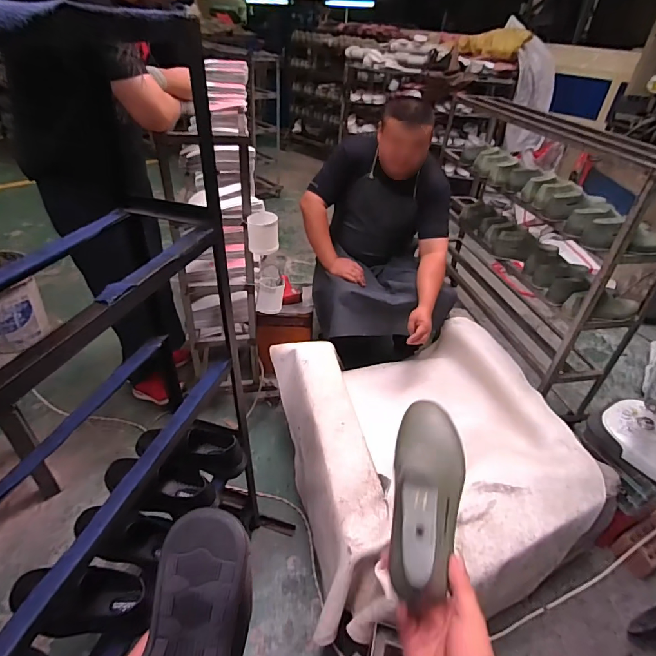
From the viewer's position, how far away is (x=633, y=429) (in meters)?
1.206

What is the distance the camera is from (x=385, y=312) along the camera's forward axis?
1563mm

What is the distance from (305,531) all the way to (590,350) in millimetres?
1806

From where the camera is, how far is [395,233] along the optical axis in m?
1.659

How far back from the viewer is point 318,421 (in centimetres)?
121.3

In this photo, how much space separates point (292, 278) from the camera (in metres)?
2.511

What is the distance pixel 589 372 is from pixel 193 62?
1568 millimetres

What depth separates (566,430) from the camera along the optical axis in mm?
1226

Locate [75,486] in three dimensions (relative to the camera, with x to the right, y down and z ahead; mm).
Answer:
(-846, 529, 1385)

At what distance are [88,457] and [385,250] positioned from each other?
1334mm

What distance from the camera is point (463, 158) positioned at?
73.44 inches

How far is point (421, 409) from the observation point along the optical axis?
59.1 centimetres

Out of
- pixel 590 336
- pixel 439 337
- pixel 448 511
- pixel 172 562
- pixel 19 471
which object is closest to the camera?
pixel 172 562

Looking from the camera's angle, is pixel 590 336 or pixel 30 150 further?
pixel 590 336

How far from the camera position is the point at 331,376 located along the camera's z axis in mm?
1369

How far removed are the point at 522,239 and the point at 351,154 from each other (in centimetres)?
79.0

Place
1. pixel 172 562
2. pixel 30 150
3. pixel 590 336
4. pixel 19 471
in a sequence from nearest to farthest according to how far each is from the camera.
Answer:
1. pixel 172 562
2. pixel 19 471
3. pixel 30 150
4. pixel 590 336

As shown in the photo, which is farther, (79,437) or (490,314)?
(490,314)

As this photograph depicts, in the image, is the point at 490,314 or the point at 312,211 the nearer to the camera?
the point at 312,211

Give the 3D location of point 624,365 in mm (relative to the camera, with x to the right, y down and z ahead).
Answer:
(1451, 182, 2031)

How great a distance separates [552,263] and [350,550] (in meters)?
1.173

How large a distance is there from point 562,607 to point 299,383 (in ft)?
3.362

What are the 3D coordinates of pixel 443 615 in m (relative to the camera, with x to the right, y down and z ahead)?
(0.123, 0.306, 0.442)
